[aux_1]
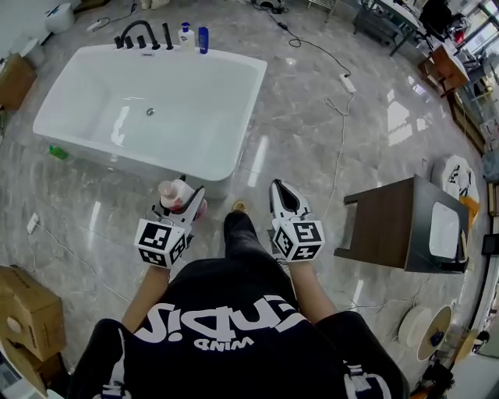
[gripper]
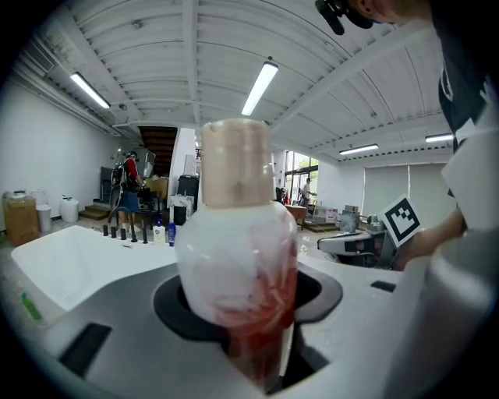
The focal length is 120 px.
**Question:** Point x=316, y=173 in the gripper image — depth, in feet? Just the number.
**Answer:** 18.5

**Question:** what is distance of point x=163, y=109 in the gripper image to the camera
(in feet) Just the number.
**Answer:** 6.8

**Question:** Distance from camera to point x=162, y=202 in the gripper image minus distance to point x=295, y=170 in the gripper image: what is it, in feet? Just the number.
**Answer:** -12.3

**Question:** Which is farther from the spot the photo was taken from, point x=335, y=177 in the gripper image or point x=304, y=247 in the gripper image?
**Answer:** point x=335, y=177 in the gripper image

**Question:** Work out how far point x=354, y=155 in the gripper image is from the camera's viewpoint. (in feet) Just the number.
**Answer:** 11.5

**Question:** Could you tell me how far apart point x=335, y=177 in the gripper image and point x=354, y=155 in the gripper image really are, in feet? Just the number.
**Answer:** 4.6

